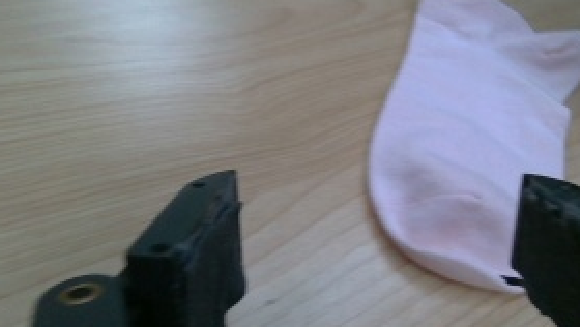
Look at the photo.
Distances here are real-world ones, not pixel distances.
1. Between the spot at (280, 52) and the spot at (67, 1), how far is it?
Best guess: 3.6 in.
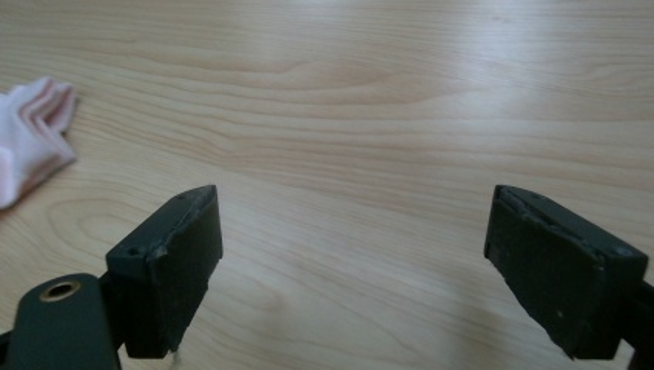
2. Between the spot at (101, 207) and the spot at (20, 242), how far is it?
Best guess: 1.4 in.
